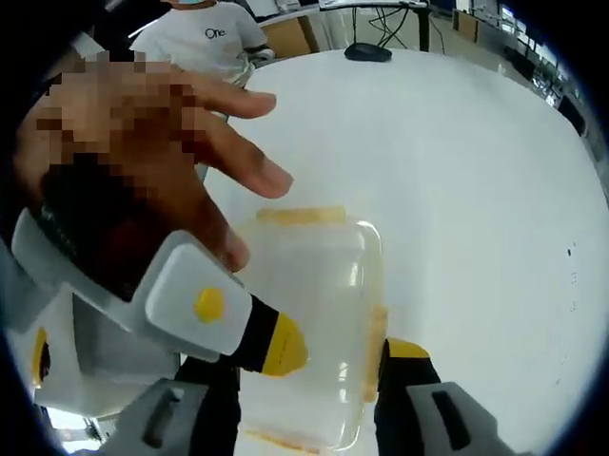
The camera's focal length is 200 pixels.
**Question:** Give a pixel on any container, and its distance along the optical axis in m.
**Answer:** 314,313, 0.18 m

